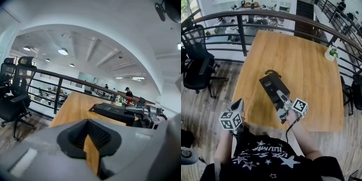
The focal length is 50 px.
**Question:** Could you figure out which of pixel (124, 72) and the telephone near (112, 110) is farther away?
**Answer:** Pixel (124, 72).

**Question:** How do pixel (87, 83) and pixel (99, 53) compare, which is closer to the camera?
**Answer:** Pixel (87, 83).

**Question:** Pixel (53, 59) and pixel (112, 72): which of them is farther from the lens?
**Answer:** Pixel (112, 72).

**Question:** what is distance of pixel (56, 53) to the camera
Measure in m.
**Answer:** ~3.93 m.

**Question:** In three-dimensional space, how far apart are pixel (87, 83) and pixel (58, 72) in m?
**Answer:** ~5.04 m.

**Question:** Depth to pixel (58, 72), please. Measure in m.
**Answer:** ~4.66 m.

